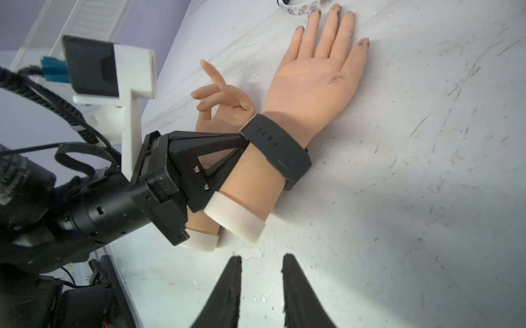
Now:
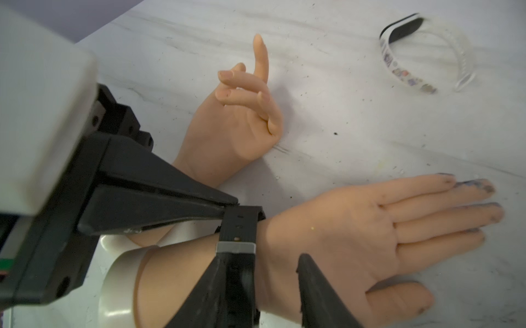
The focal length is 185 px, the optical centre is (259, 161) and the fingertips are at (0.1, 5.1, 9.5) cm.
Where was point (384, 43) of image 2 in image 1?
[282, 5]
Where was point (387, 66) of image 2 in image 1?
[294, 15]
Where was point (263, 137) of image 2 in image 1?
[243, 114]
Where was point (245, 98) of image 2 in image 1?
[215, 98]
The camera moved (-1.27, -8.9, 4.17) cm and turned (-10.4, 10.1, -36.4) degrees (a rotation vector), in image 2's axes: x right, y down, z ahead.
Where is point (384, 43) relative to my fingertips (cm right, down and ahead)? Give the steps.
In image 1: (282, 5)
Lens distortion: small, but non-square pixels can throw off triangulation
Depth by eye ≈ 21.1 cm
Right of the camera ≈ 14.3 cm
Down from the camera ≈ -12.6 cm
Offset = (right, down, depth) - fingertips = (14.3, -12.6, 21.1) - (0.1, 5.1, 9.5) = (14.2, -17.7, 11.6) cm
Would closing now pinch that exact spot? no
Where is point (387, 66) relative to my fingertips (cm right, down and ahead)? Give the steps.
In image 1: (294, 15)
Lens distortion: small, but non-square pixels can throw off triangulation
Depth by eye ≈ 21.1 cm
Right of the camera ≈ 14.6 cm
Down from the camera ≈ -10.1 cm
Offset = (right, down, depth) - fingertips = (14.6, -10.1, 21.1) - (0.1, 5.1, 9.5) = (14.5, -15.2, 11.6) cm
Would closing now pinch that exact spot? no
